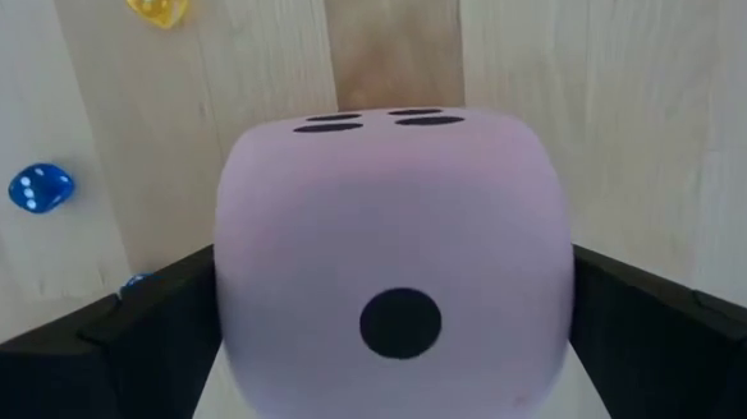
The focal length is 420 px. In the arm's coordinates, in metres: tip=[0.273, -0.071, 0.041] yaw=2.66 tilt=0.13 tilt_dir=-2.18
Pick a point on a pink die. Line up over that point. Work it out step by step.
Pink die: pixel (397, 270)
Spot straight below the gripper: (395, 259)
Gap right in the picture ≈ -0.003 m
Gap up in the picture ≈ 0.008 m (measured in the arm's xy plane; from this camera angle, the point appears below the landing spot)
Picture right, in the arm's axes = (cos(yaw), sin(yaw)) = (cos(2.66), sin(2.66)) = (-0.886, 0.463)
Picture up, in the arm's axes = (-sin(yaw), cos(yaw)) = (-0.463, -0.886)
Move = gap right × picture right + gap up × picture up = -0.003 × (-0.886, 0.463) + 0.008 × (-0.463, -0.886) = (-0.001, -0.008) m
Target = tip + move = (0.273, -0.071) + (-0.001, -0.008) = (0.272, -0.079) m
Distance to move = √((-0.001)² + (-0.008)²) = 0.008 m
Already lined up (within 0.02 m)? 0.008 < 0.02, so yes
